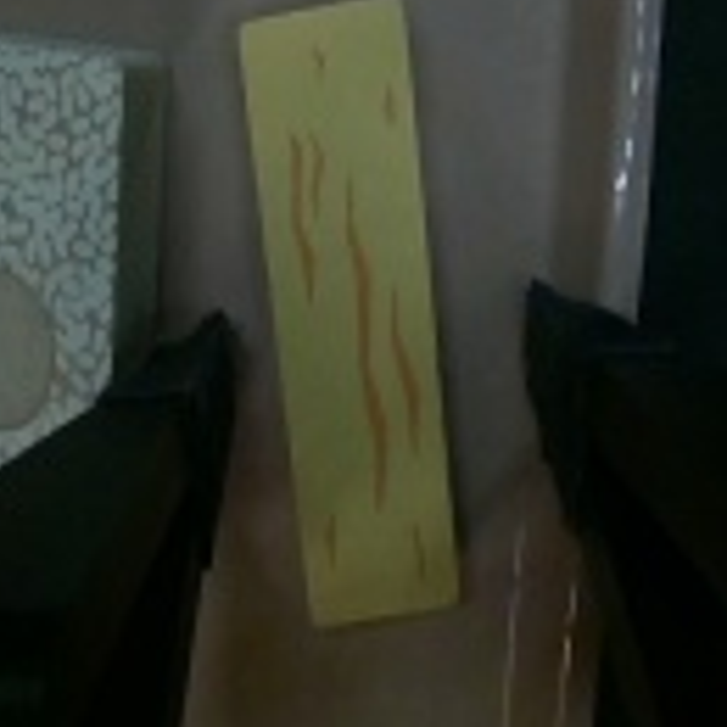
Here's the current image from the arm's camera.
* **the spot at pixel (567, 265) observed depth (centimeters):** 14.5
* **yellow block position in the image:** (349, 288)
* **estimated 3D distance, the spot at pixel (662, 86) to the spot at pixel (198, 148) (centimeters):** 7.6
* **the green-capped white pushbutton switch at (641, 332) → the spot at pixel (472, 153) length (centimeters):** not in this picture
